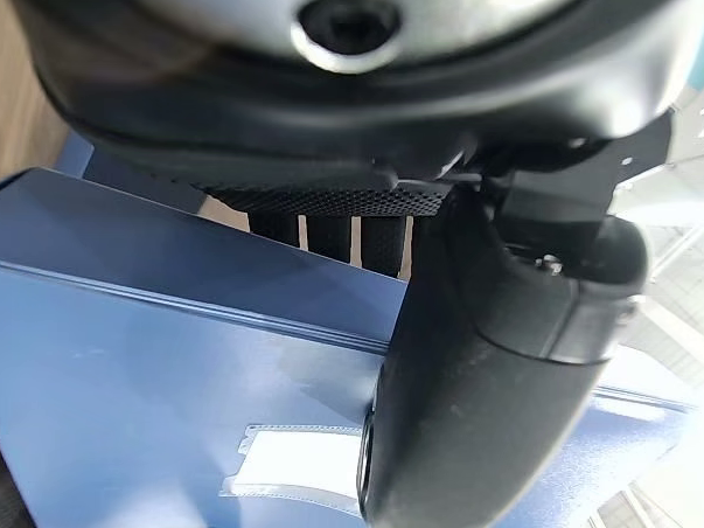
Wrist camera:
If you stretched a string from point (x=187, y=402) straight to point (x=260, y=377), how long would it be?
2.9 centimetres
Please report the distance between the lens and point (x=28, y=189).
10.8 centimetres
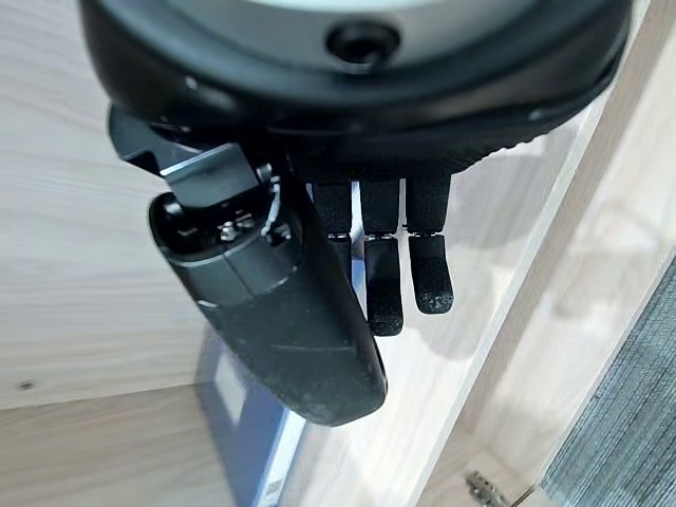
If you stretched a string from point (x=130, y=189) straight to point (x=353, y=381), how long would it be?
34.8 centimetres
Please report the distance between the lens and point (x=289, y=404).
8.1 centimetres
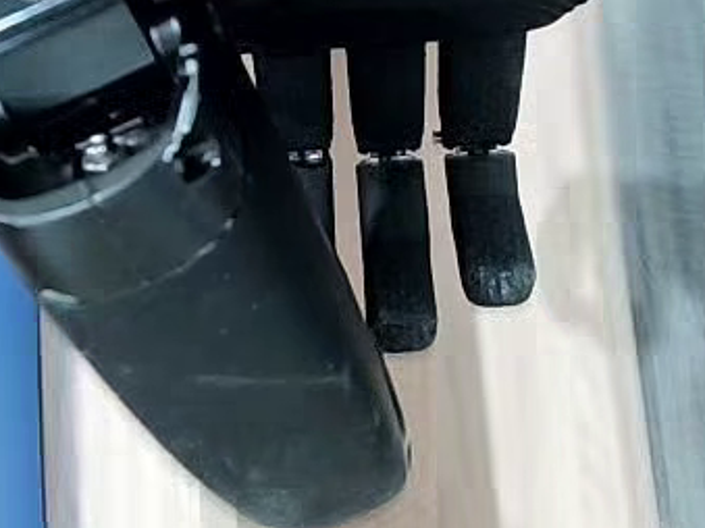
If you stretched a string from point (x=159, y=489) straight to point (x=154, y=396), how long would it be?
15.7 centimetres
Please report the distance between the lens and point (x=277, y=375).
7.4 centimetres
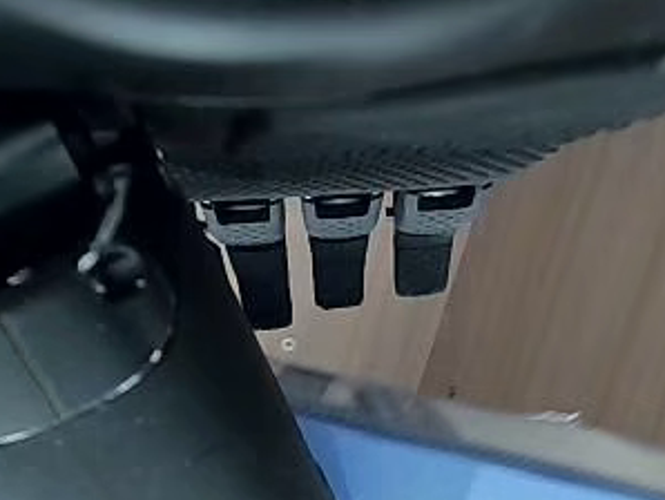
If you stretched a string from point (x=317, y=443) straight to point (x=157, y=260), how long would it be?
6.4 centimetres
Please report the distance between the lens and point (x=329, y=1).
5.2 centimetres
